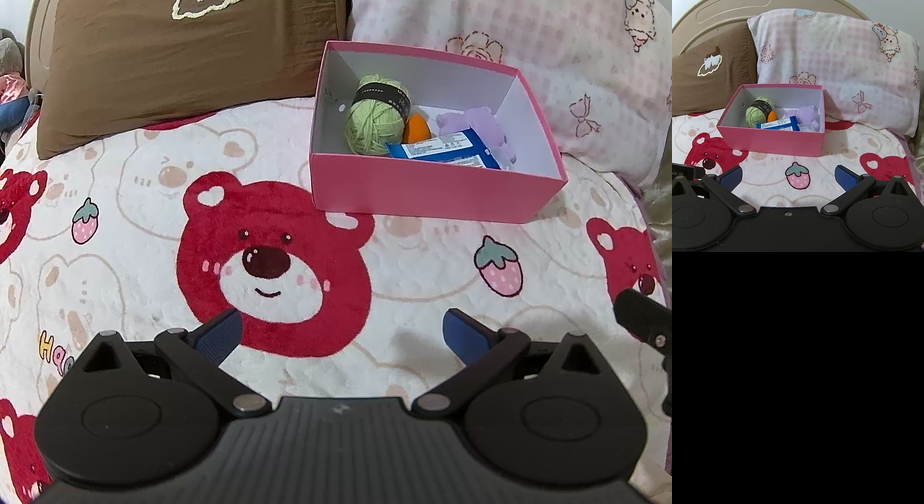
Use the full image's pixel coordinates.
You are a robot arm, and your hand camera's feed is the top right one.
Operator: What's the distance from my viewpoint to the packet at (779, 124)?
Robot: 42 centimeters
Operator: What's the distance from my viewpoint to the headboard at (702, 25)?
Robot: 46 centimeters
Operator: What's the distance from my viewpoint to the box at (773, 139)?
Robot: 36 centimeters
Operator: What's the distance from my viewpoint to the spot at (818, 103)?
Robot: 51 centimeters
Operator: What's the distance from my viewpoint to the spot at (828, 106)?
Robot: 49 centimeters
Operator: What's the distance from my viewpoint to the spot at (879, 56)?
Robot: 38 centimeters
